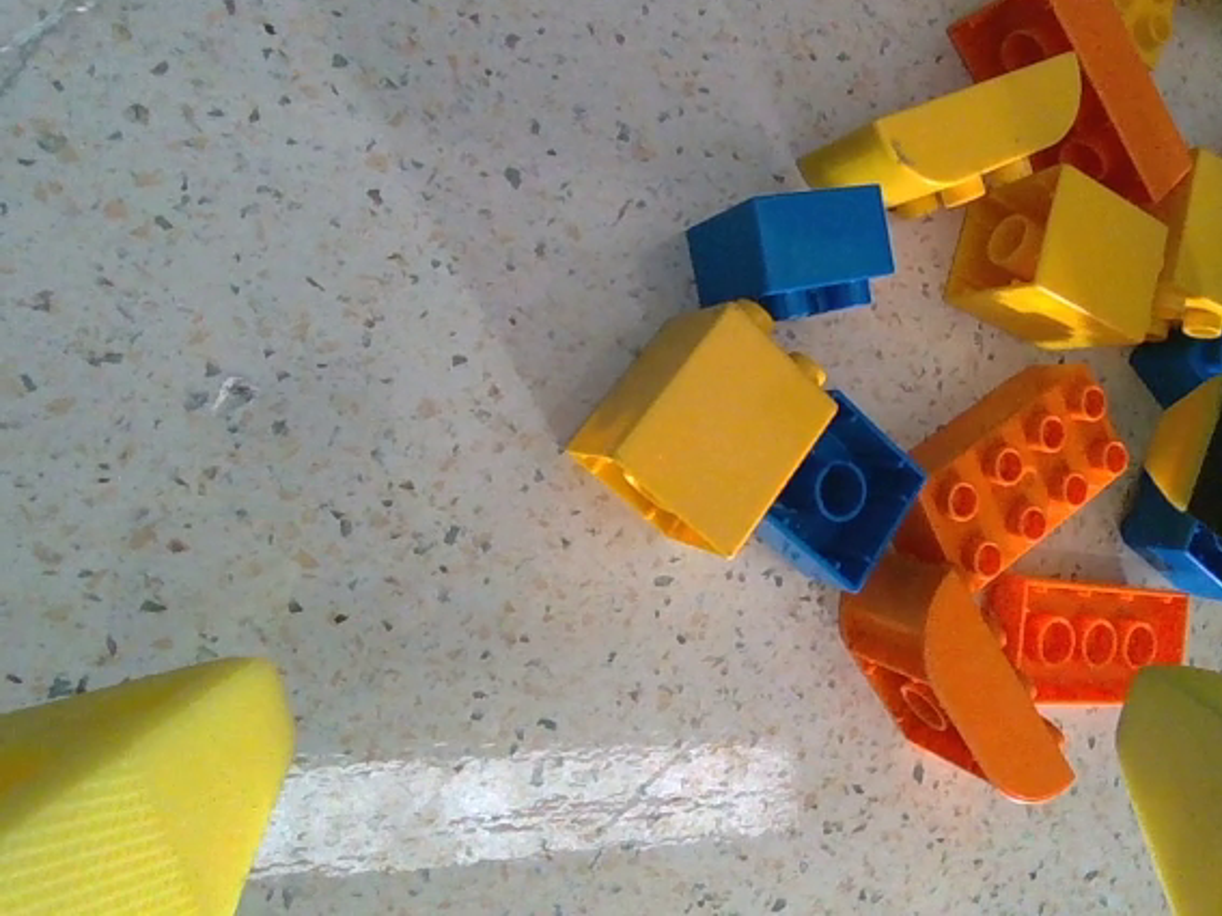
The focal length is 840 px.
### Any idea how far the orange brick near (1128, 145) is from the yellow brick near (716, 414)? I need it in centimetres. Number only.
13.0

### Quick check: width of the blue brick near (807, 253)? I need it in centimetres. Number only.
2.4

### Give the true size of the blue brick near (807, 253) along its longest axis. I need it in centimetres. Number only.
4.3

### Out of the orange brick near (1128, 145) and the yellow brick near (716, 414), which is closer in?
yellow brick

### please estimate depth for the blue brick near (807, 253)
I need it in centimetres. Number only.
16.7

